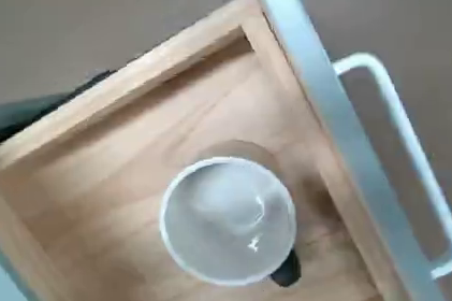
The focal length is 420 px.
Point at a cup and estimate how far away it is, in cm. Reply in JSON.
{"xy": [227, 219], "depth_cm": 36.9}
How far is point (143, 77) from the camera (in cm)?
26.3
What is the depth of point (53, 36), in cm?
50.9
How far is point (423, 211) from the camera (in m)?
0.544
